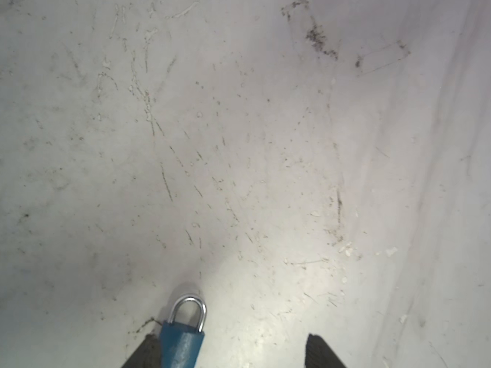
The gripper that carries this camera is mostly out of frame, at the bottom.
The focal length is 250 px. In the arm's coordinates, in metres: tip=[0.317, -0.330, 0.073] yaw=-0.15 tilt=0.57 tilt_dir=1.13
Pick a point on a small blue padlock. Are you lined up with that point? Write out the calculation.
Small blue padlock: pixel (180, 337)
Where the gripper would land: (217, 306)
Error right in the image: about -0.022 m
Error up in the image: about -0.011 m
Image right, in the arm's axes = (cos(yaw), sin(yaw)) = (cos(-0.15), sin(-0.15)) = (0.989, -0.149)
Image up, in the arm's axes = (-sin(yaw), cos(yaw)) = (0.149, 0.989)
Move = error right * image right + error up * image up = -0.022 * (0.989, -0.149) + (-0.011) * (0.149, 0.989) = (-0.023, -0.008) m
Goal = tip + move = (0.317, -0.330) + (-0.023, -0.008) = (0.294, -0.338) m
Distance to move = sqrt((-0.023)^2 + (-0.008)^2) = 0.024 m
Lined up (within 0.02 m)? 0.024 >= 0.02, so no
